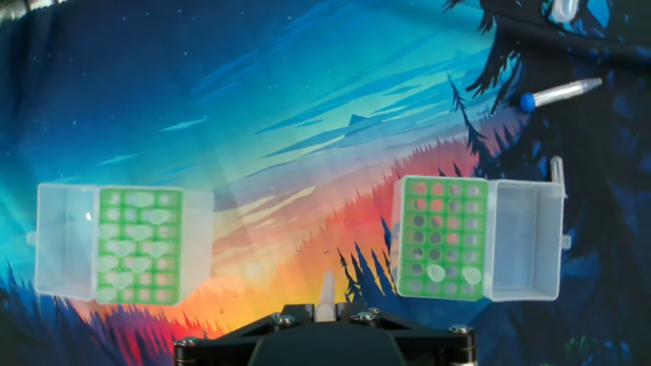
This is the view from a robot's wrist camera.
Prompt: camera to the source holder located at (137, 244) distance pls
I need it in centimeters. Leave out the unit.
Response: 48.3

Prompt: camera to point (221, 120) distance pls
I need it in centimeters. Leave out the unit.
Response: 61.8

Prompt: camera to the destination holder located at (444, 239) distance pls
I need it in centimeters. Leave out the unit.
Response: 47.4

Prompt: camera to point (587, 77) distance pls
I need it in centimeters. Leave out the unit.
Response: 59.8

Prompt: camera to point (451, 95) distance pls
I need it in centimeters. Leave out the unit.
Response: 60.7

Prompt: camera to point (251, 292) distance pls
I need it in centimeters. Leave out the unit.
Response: 61.8

